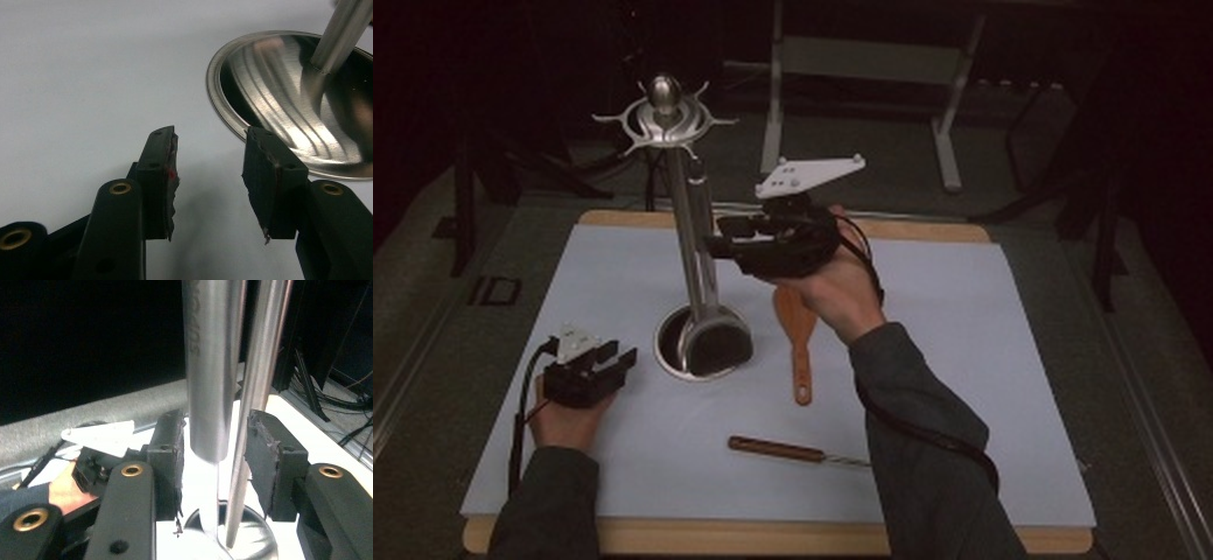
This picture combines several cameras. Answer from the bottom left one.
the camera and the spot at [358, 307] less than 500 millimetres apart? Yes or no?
no

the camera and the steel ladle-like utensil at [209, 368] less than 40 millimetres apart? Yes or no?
no

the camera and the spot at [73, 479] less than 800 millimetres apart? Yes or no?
yes

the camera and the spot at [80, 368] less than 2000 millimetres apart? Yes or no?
yes

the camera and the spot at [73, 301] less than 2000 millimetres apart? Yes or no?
yes

